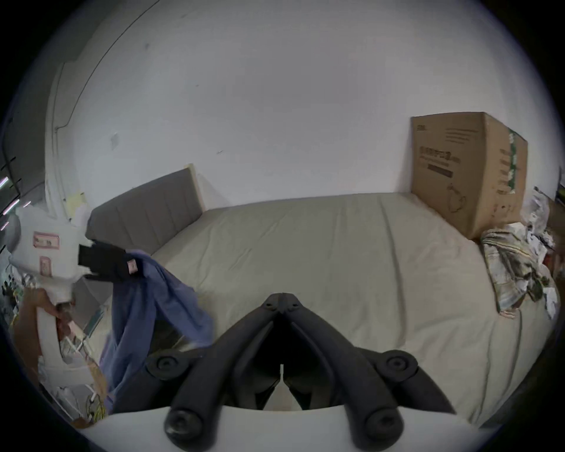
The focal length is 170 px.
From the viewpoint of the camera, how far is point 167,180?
33.28 inches

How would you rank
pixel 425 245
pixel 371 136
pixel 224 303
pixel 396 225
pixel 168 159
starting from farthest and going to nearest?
pixel 168 159
pixel 371 136
pixel 396 225
pixel 425 245
pixel 224 303

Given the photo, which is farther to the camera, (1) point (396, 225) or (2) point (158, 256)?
(2) point (158, 256)

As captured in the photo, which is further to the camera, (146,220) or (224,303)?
(146,220)

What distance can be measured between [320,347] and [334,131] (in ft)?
3.370

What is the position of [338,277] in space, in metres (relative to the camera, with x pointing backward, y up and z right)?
(-0.414, -0.136, 0.150)

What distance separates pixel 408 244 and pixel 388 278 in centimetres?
18.6

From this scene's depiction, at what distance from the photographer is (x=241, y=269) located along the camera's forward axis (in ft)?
1.686

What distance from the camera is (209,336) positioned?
0.942ft

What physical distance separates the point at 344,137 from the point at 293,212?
544 millimetres

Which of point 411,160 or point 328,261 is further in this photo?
point 411,160

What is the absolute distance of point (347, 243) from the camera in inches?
21.29

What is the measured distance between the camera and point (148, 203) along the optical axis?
0.702 m

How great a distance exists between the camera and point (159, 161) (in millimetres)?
1086

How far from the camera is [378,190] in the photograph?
954 millimetres

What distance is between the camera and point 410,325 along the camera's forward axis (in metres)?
0.237

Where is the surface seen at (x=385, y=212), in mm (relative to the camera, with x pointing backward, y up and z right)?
(-689, 65, 487)

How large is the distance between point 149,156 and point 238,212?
103.2 cm

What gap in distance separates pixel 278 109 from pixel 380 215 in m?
0.799

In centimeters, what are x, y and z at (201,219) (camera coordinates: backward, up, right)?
(-102.3, 4.3, -53.5)

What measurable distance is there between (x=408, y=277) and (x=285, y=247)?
0.406 meters

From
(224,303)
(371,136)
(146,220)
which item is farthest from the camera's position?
(371,136)

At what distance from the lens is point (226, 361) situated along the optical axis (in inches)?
1.86
